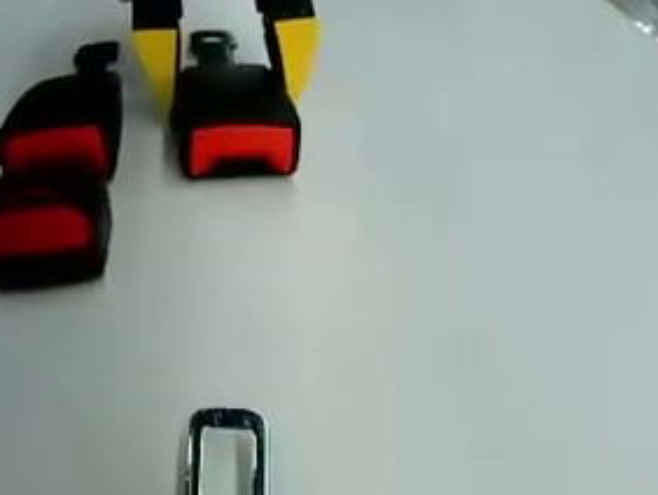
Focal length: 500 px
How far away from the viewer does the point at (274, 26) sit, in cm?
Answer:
around 23.0 centimetres
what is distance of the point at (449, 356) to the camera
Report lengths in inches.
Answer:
around 7.1 inches
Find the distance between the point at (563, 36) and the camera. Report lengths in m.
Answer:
around 0.548 metres
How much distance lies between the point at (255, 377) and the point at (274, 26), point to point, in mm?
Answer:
around 170 millimetres
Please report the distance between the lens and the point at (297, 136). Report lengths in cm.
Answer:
around 21.1 centimetres
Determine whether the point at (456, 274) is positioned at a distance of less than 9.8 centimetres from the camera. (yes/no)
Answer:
no
